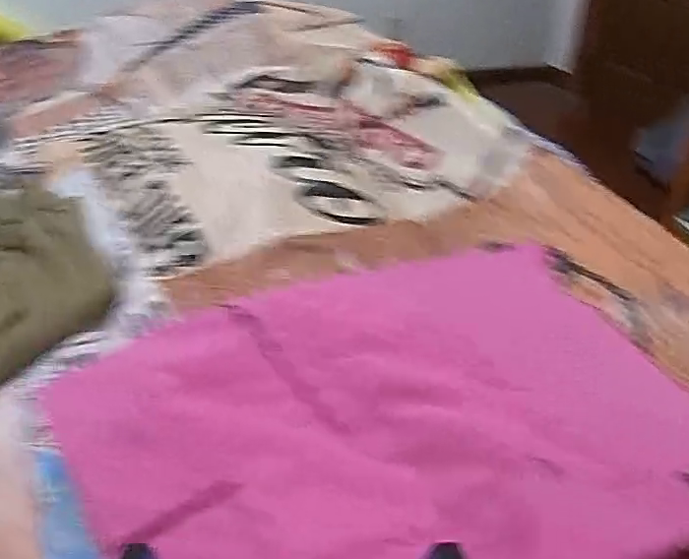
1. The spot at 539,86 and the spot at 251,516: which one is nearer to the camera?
The spot at 251,516.
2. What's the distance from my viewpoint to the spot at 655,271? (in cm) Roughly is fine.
44 cm.
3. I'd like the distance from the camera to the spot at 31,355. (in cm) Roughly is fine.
36 cm.
